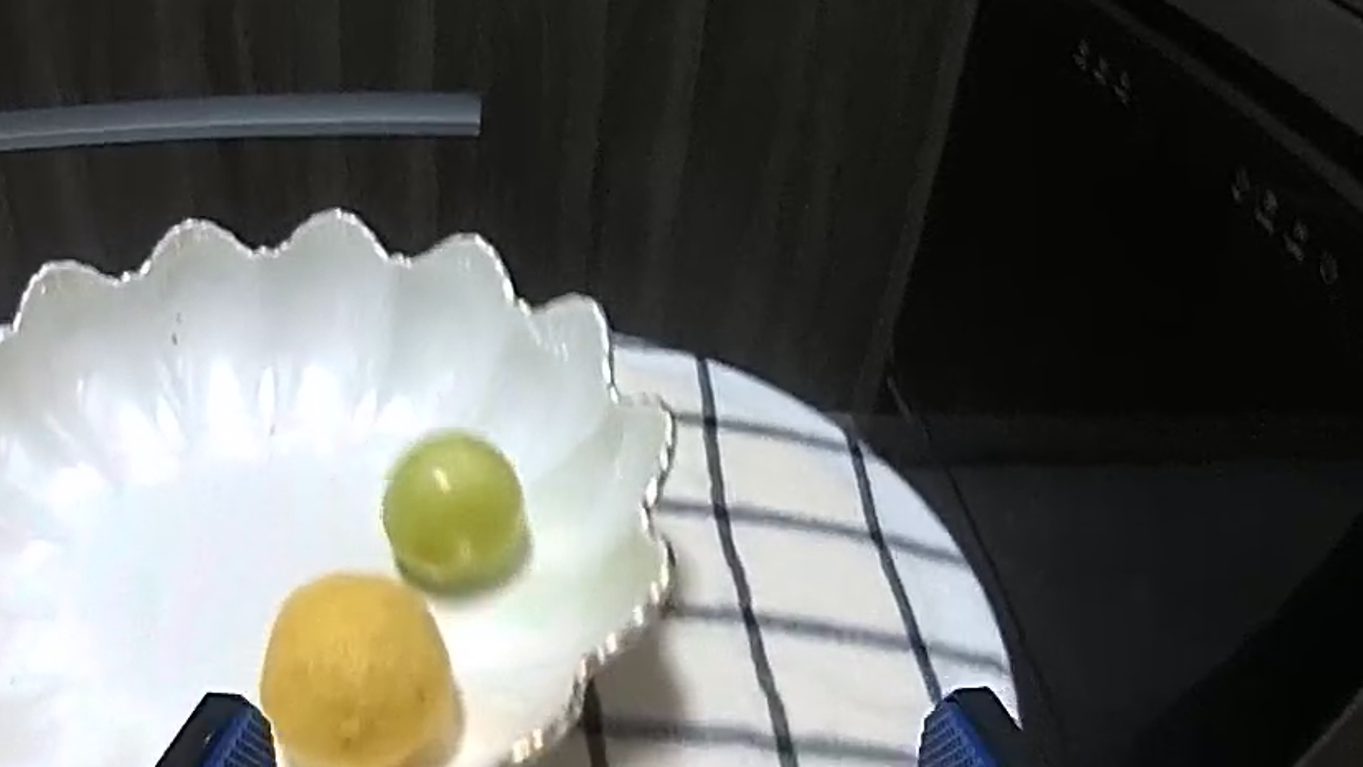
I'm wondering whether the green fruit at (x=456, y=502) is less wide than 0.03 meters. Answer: No
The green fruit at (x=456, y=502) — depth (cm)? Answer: 32.9 centimeters
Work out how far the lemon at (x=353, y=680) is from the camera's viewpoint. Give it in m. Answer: 0.258 meters
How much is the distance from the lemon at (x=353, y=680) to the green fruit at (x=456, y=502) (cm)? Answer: 8.5 centimeters
